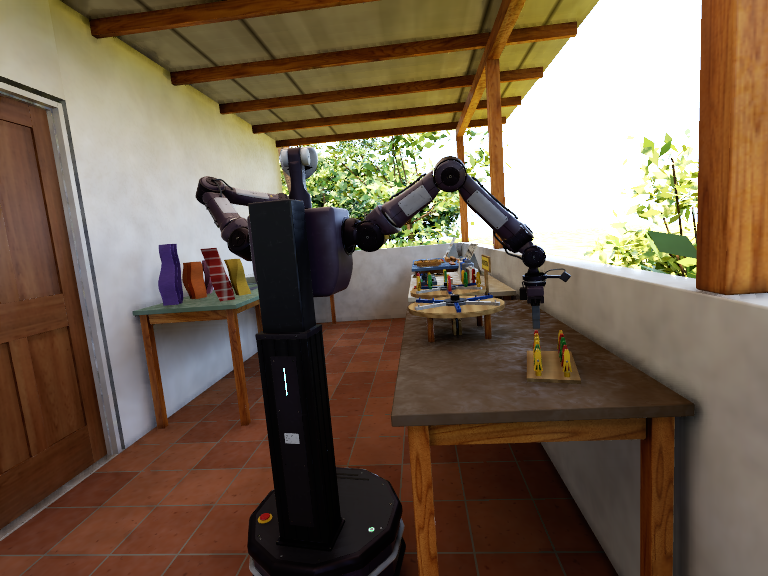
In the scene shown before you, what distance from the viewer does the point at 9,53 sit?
1.920 meters

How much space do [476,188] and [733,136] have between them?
0.563m

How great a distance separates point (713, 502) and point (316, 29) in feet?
10.279

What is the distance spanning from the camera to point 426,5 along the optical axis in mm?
2557

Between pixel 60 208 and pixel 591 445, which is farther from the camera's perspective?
pixel 60 208

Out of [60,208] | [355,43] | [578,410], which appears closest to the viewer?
[578,410]

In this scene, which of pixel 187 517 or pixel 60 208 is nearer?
pixel 187 517

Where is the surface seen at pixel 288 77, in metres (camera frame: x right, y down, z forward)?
(-0.830, -1.829, 3.492)

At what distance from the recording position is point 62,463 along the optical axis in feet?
6.953

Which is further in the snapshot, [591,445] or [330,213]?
[591,445]

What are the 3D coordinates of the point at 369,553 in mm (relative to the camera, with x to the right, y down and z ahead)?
(-43, 782, 1183)

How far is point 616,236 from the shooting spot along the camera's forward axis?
10.774ft

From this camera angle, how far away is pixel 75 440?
2.206 m

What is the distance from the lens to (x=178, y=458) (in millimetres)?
2309

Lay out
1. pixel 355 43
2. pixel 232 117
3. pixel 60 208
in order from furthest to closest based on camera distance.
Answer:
pixel 232 117 > pixel 355 43 > pixel 60 208

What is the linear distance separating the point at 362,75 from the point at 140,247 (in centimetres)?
233.9

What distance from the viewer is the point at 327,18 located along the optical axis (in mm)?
2614

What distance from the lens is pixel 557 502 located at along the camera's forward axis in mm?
1695

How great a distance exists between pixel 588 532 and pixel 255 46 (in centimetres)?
345.7

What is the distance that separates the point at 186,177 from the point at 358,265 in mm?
2723

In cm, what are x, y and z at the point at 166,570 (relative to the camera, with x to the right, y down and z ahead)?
(-81.3, 105.5, 150.1)

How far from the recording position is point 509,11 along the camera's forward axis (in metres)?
2.329

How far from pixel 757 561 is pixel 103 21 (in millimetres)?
3583
